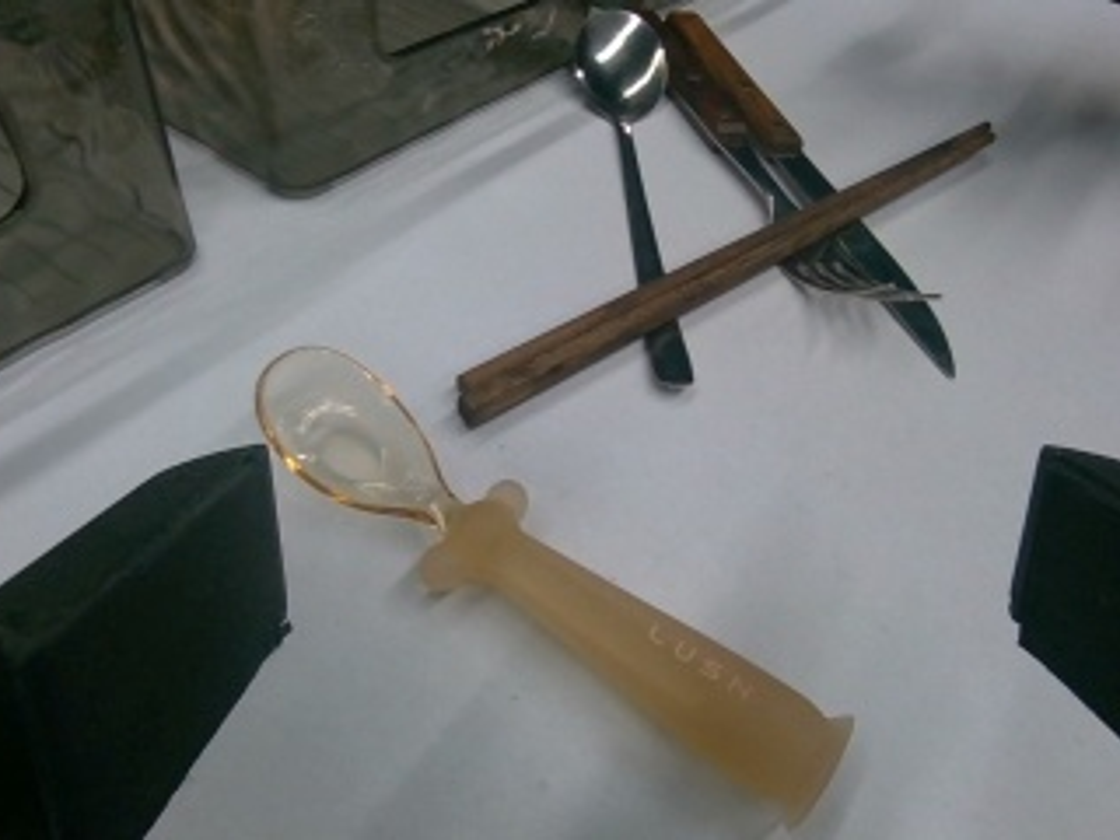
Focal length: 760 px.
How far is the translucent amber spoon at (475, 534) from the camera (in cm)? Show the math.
Actual span ≈ 14.0 cm
Edge pixels: (259, 377), (823, 787)
Span in pixels = √((823 − 259)² + (787 − 377)²) = 697 px
Depth = focal length × actual span / span in pixels = 760 × 14.0 / 697 = 15.3 cm
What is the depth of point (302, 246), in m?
0.207
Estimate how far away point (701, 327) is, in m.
0.208
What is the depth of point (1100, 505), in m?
0.070
